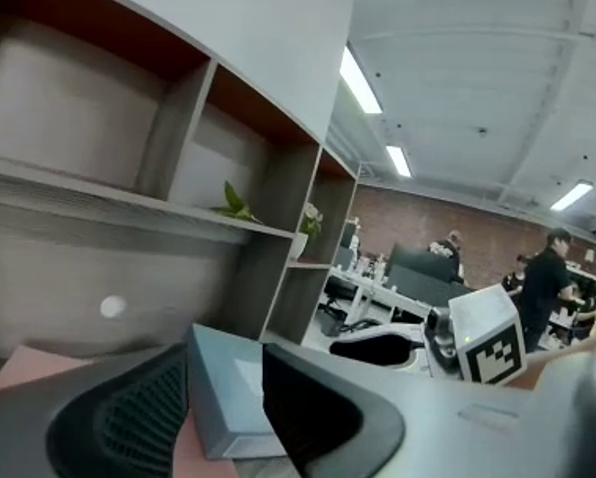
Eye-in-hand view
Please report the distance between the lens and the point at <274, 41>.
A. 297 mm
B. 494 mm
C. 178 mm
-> B. 494 mm
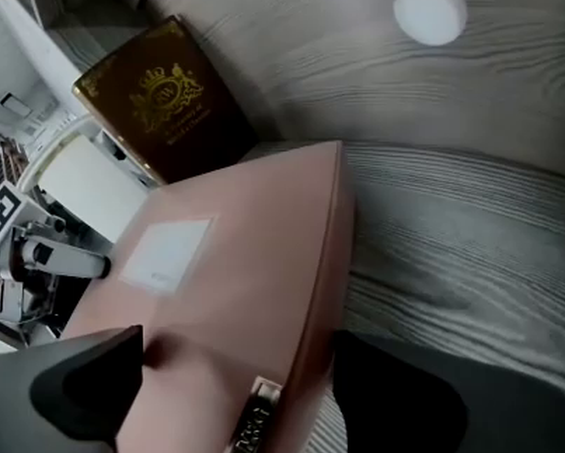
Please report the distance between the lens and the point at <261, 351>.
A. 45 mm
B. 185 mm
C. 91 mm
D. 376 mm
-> C. 91 mm
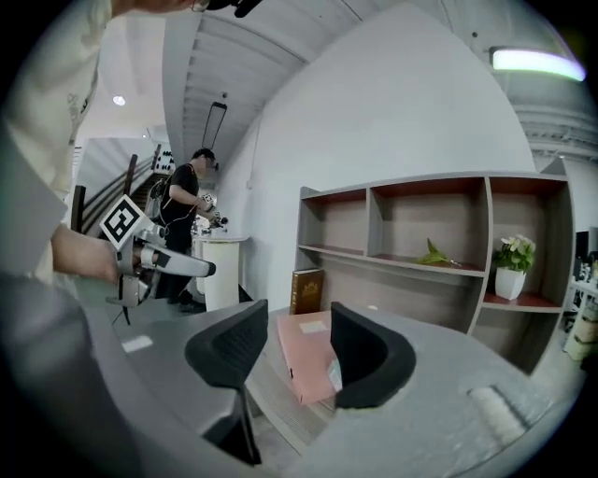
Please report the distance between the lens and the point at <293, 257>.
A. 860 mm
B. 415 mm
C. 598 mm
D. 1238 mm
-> A. 860 mm
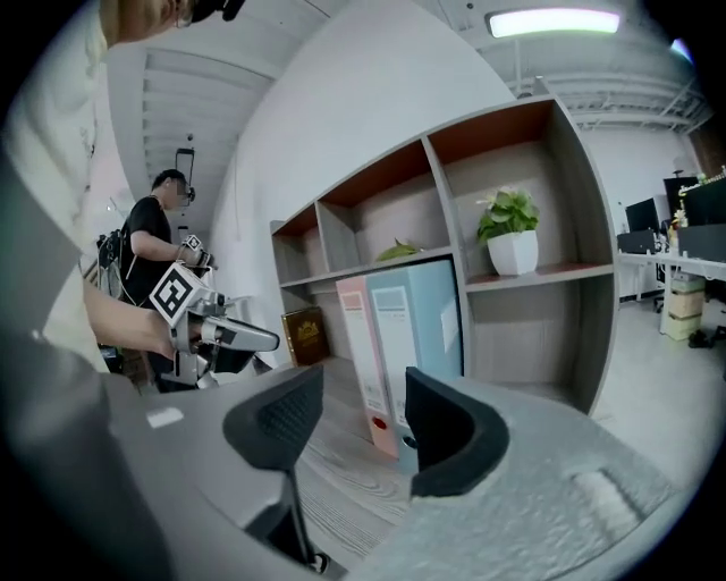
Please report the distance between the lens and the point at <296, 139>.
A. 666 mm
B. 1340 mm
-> A. 666 mm
